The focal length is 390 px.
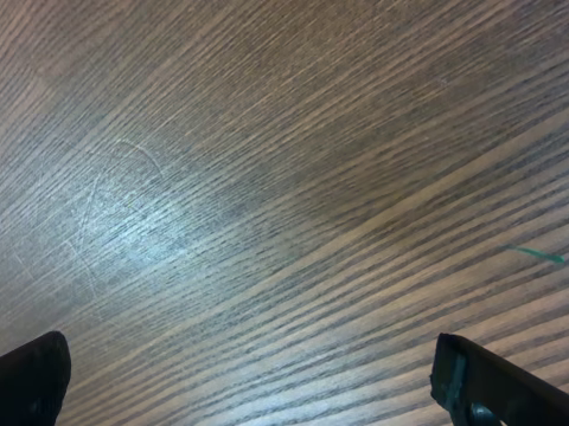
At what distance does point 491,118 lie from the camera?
0.411ft

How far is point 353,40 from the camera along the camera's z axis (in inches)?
5.11

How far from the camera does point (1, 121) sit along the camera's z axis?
17.8cm

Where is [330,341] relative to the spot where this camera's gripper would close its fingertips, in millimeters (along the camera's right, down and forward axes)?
(25, 18, 63)

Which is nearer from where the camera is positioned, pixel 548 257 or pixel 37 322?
pixel 548 257

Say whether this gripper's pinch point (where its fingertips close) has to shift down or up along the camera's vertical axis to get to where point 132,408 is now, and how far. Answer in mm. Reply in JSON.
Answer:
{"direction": "down", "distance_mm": 70}

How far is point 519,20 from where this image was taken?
11.7 centimetres

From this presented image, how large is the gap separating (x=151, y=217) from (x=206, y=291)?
41 millimetres

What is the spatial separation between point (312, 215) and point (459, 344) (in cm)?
7.1

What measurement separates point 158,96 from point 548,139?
137 millimetres

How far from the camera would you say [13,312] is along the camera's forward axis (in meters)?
0.206

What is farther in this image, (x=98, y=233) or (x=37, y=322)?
(x=37, y=322)

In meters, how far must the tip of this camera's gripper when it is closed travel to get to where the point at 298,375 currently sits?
0.080

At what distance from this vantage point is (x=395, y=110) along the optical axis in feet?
0.432

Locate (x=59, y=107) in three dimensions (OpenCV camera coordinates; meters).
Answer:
(-0.102, -0.048, 0.167)

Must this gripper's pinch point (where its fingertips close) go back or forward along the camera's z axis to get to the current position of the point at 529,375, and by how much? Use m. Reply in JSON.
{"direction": "back", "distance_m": 0.020}

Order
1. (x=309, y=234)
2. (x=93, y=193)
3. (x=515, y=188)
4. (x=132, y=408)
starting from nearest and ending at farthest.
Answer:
(x=515, y=188)
(x=309, y=234)
(x=93, y=193)
(x=132, y=408)

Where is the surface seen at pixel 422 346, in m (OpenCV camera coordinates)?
(0.052, 0.050, 0.148)

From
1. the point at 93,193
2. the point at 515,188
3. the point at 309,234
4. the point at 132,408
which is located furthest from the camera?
the point at 132,408

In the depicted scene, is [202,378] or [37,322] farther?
[37,322]

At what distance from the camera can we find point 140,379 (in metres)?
0.191

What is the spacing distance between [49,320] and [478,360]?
20.7cm

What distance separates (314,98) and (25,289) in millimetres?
184

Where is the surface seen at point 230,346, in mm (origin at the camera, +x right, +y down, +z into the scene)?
(-24, 60, 171)

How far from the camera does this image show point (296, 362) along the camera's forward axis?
0.538 feet

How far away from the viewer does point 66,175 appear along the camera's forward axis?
0.174 metres

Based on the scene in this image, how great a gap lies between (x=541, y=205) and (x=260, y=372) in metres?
0.125
